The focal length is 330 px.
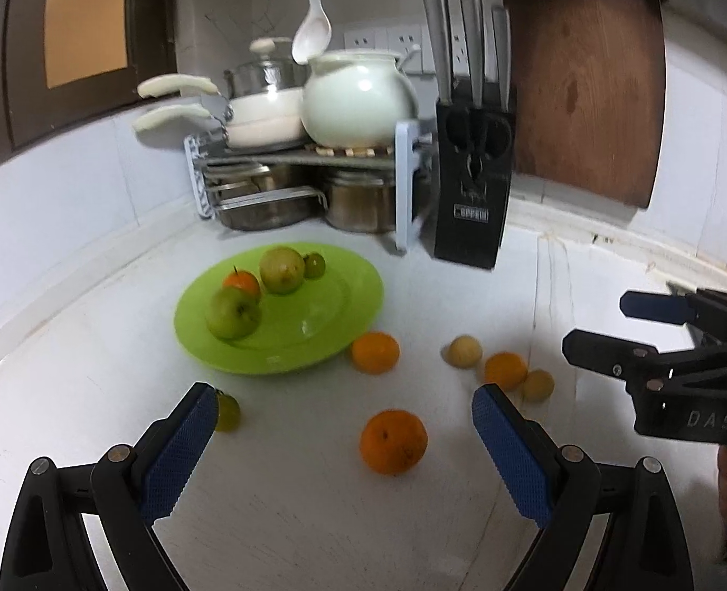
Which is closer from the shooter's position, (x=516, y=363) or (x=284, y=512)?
(x=284, y=512)

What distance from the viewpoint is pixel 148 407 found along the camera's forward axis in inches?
8.85

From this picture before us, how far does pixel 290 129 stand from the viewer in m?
0.43

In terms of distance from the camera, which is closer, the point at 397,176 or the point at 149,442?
the point at 149,442

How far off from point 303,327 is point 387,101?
0.892 ft

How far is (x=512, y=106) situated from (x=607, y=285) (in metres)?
0.27

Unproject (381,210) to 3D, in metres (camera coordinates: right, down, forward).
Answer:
(0.027, -0.121, 0.455)

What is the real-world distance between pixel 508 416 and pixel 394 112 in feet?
1.17

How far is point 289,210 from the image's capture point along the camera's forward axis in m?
0.50

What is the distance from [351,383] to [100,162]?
0.50 m

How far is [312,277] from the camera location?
14.56 inches

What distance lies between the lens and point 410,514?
166 millimetres

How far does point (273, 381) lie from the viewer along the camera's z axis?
258 millimetres

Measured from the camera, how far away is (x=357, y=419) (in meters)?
0.23

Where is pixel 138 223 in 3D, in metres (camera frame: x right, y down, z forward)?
(-0.386, -0.126, 0.453)

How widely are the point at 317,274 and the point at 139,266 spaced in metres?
0.32

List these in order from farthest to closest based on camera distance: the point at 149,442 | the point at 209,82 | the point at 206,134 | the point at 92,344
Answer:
the point at 206,134 > the point at 209,82 > the point at 92,344 > the point at 149,442

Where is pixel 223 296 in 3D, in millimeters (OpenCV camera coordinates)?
(-125, 1, 272)

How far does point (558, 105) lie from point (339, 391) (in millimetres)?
481

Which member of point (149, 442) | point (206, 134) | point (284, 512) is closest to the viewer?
point (149, 442)

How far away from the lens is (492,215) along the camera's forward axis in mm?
357

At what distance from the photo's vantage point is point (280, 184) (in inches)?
18.24

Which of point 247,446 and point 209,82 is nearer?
point 247,446
